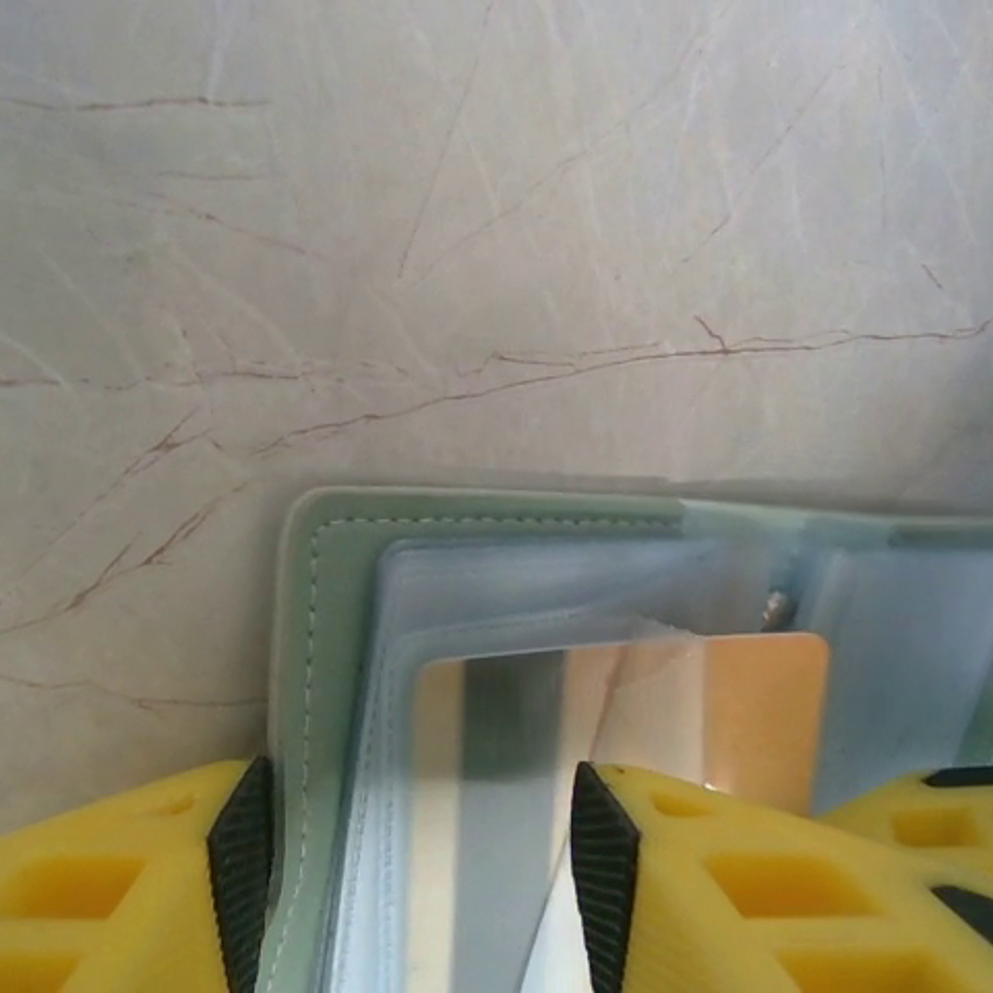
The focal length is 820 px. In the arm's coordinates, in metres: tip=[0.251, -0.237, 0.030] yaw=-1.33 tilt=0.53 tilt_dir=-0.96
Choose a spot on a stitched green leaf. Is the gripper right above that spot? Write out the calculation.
Stitched green leaf: pixel (311, 621)
Spot straight below the gripper: (381, 756)
Gap right in the picture ≈ -0.008 m
Gap up in the picture ≈ 0.021 m
Picture right, in the arm's axes = (cos(yaw), sin(yaw)) = (cos(-1.33), sin(-1.33)) = (0.238, -0.971)
Picture up, in the arm's axes = (-sin(yaw), cos(yaw)) = (0.971, 0.238)
Move = gap right × picture right + gap up × picture up = -0.008 × (0.238, -0.971) + 0.021 × (0.971, 0.238) = (0.018, 0.013) m
Goal = tip + move = (0.251, -0.237) + (0.018, 0.013) = (0.269, -0.224) m
Length of the move = √(0.018² + 0.013²) = 0.022 m
Lined up (within 0.02 m)? 0.022 ≥ 0.02, so no
